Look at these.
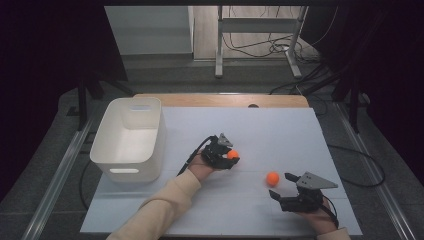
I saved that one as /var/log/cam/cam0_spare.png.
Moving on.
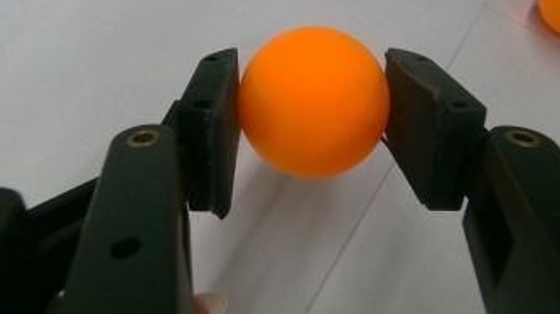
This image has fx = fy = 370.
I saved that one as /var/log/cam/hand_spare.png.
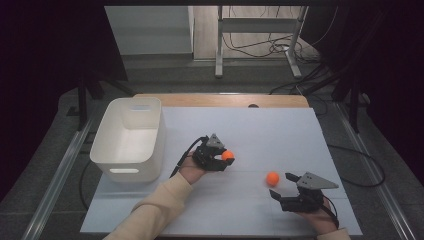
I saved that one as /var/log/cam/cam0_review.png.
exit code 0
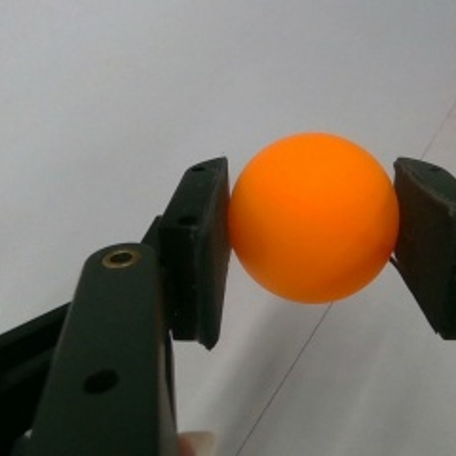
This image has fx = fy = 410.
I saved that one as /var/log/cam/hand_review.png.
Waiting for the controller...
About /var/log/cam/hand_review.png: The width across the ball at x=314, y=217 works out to 4.0 centimetres.
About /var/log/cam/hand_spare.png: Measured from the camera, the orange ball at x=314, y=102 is 8.3 centimetres away.
